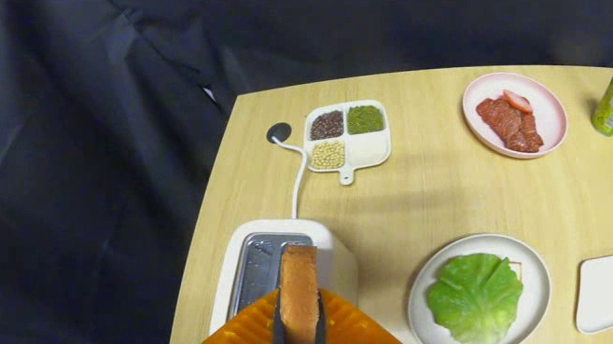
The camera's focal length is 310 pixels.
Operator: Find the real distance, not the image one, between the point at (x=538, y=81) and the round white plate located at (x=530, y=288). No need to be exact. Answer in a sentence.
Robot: The straight-line distance between the point at (x=538, y=81) and the round white plate located at (x=530, y=288) is 50 cm.
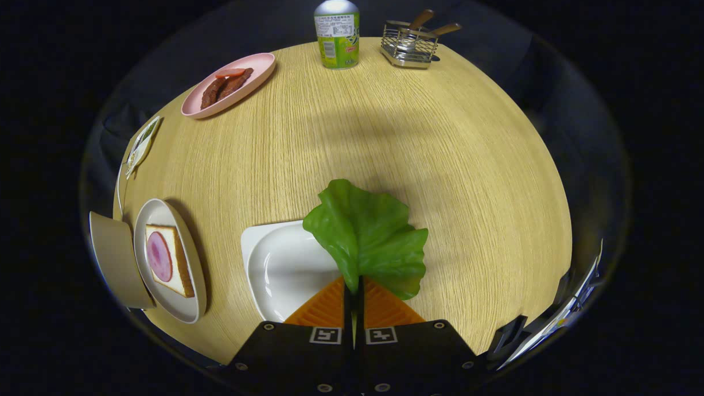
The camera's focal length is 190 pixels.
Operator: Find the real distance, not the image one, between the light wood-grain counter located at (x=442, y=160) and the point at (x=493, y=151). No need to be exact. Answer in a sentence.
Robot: The straight-line distance between the light wood-grain counter located at (x=442, y=160) and the point at (x=493, y=151) is 9 cm.
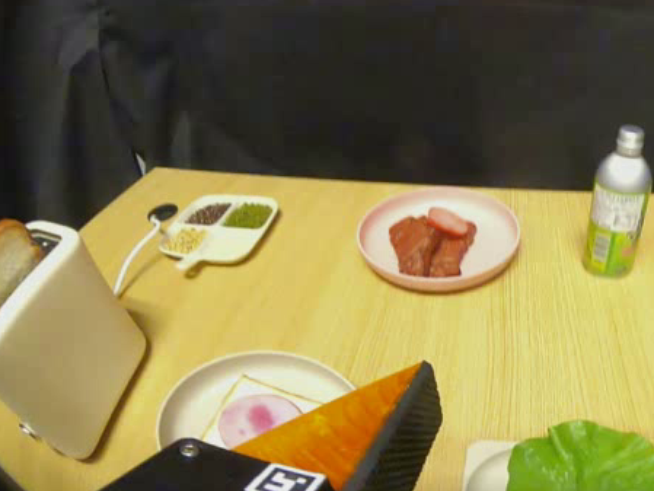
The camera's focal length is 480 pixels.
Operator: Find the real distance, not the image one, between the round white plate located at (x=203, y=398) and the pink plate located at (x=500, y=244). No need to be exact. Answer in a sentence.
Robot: The straight-line distance between the round white plate located at (x=203, y=398) and the pink plate located at (x=500, y=244) is 43 cm.
